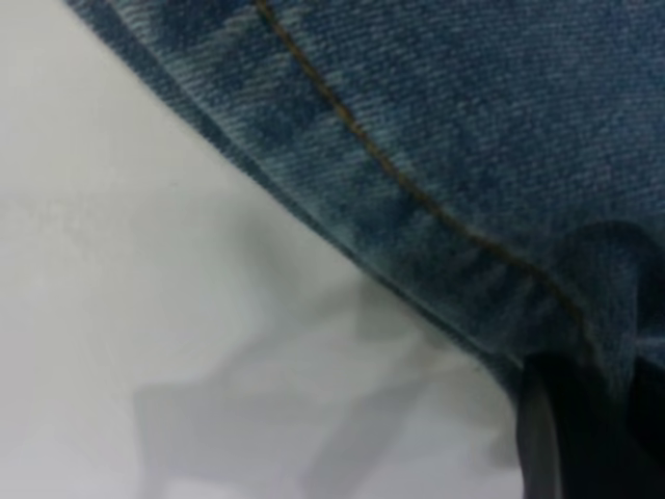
### checking depth order, pixel (403, 420) or the stitched hem at pixel (387, 164) nearer the camera?
the stitched hem at pixel (387, 164)

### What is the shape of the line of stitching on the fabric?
The stitching forms a long, gently curving line.

### Pixel (502, 80) and pixel (501, 412): which of them is farther from the lens?
pixel (501, 412)

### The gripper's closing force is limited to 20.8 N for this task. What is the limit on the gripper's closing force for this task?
The closing force is limited to 20.8 N.

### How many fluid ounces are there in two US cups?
Two US cups contain 16 US fluid ounces.

### What is the depth value of pixel (454, 156) (mm)?
116 mm

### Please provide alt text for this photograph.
Close-up of blue denim fabric with brown stitching against a pale surface.

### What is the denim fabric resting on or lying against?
The denim is against a smooth, whitish surface.

